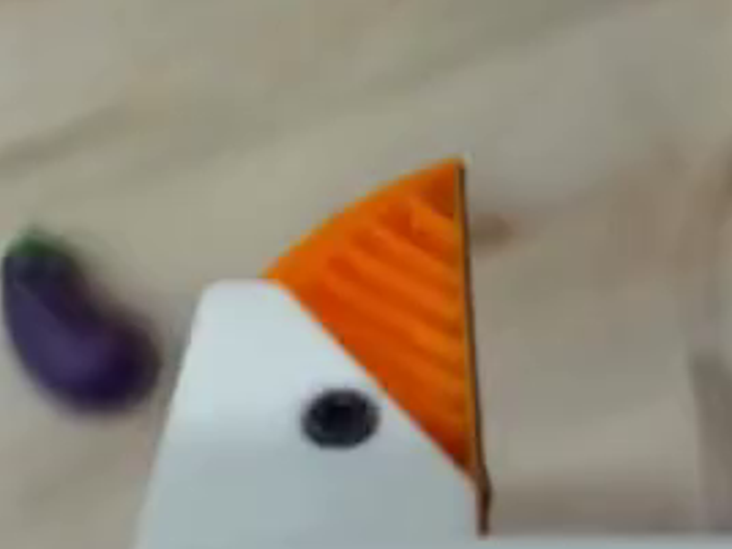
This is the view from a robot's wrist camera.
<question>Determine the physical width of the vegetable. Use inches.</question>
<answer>Close to 2 inches.</answer>
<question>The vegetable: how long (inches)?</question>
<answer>That's around 3 inches.</answer>
